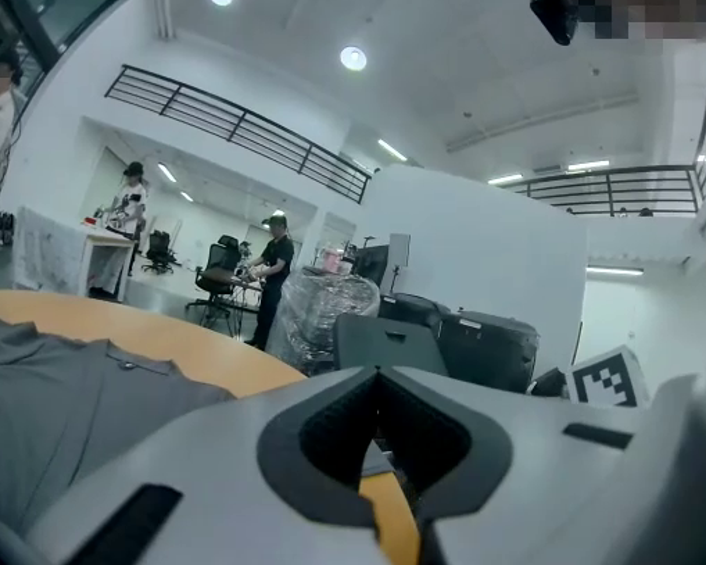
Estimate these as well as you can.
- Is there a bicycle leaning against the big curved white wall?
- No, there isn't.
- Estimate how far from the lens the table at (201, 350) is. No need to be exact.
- The depth is 53 cm.
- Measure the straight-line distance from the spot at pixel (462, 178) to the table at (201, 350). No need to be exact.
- Approximately 299 cm.
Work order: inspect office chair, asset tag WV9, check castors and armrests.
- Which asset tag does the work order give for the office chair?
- The work order gives the asset tag WV9.
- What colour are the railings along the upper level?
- The railings are black.
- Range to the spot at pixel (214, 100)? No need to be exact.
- Around 284 cm.
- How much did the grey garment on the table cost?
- I can't tell its price from a photo.
